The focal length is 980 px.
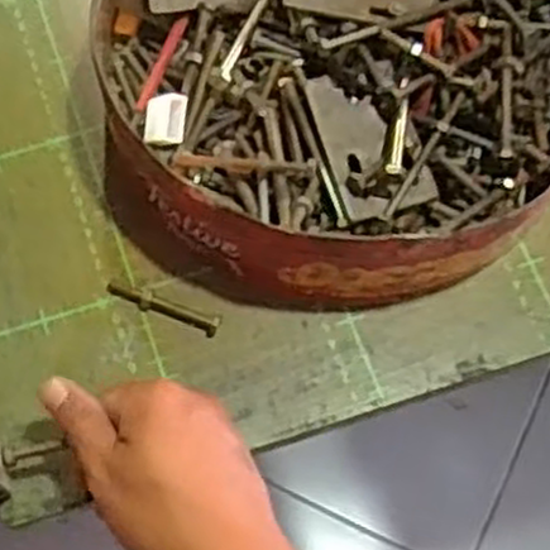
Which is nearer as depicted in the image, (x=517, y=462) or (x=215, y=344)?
(x=215, y=344)

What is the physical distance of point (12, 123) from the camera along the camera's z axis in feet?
1.800

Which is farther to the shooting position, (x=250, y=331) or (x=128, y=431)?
(x=250, y=331)

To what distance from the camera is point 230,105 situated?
53.9cm

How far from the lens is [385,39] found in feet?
1.744

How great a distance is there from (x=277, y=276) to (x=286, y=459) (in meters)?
0.889

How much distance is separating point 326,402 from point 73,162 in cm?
19.3

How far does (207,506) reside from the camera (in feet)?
1.288

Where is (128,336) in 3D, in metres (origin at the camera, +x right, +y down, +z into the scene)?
(-0.076, 0.032, 0.502)

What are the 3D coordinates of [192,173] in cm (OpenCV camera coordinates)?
(-4.4, -5.4, 52.3)

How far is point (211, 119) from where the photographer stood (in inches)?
21.07

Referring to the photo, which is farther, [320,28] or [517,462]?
[517,462]

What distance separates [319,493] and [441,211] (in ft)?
2.969

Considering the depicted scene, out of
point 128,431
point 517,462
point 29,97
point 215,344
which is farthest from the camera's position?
point 517,462

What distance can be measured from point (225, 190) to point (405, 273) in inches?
4.17

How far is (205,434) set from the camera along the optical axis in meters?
0.421

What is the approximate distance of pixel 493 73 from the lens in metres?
0.534

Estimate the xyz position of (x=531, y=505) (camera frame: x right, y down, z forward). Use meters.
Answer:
(0.373, 0.339, 1.459)

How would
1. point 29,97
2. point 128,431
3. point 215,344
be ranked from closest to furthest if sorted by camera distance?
1. point 128,431
2. point 215,344
3. point 29,97

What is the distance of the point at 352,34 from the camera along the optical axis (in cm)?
52.5

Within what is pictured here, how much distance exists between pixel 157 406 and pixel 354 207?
160 millimetres

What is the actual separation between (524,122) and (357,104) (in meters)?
0.086

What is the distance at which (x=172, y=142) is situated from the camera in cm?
52.0
